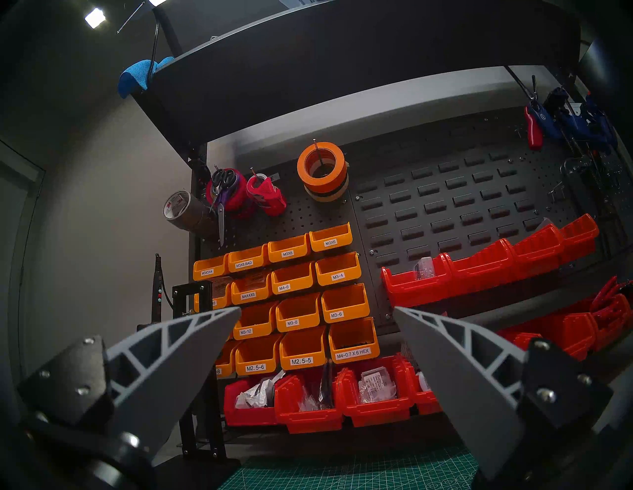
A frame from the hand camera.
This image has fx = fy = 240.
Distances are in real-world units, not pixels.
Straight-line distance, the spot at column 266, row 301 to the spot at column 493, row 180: 63.9 cm.
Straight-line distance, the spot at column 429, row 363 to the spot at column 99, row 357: 10.7 cm.
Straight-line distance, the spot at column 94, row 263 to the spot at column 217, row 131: 84.1 cm.
